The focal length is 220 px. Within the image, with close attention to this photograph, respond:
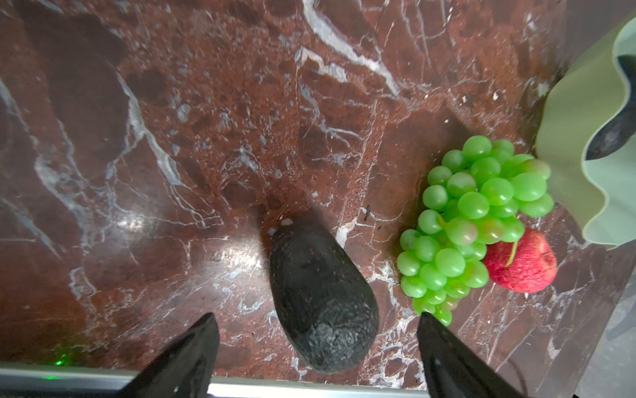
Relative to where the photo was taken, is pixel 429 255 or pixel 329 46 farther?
pixel 429 255

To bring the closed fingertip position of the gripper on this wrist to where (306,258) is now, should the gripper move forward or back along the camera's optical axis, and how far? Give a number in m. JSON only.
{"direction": "forward", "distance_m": 0.026}

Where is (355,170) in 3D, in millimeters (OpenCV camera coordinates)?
(29, -19, 167)

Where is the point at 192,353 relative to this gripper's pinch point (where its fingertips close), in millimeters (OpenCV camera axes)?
(-42, -1, -18)

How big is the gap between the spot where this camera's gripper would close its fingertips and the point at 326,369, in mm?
45

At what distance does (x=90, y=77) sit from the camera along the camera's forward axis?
104mm

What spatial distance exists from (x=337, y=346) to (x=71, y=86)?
0.563 feet

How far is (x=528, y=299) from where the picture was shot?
1.038 ft

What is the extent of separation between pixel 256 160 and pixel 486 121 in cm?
21.6

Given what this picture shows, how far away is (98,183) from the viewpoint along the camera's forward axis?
0.112 metres

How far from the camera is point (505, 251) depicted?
215 mm

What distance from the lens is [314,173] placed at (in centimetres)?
15.5

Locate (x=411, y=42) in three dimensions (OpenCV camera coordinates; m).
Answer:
(0.070, -0.107, 0.164)

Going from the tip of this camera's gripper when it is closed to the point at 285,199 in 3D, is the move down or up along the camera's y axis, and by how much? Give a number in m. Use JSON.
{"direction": "up", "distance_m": 0.050}

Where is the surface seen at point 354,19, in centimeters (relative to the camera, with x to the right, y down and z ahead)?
(2.5, -10.9, 14.5)

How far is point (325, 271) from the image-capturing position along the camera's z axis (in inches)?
4.64

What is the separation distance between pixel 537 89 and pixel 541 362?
1.386 feet

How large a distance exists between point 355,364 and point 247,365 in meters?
0.086

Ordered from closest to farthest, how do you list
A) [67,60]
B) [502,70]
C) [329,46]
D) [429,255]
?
[67,60] < [329,46] < [429,255] < [502,70]

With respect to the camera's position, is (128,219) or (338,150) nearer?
(128,219)

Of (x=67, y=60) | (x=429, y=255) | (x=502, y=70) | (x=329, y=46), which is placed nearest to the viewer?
(x=67, y=60)

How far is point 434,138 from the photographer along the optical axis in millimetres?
190

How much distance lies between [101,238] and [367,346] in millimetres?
154

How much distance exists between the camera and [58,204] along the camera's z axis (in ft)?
0.355

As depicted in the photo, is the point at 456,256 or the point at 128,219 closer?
the point at 128,219

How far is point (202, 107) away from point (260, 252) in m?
0.089

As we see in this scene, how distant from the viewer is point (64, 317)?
0.385ft
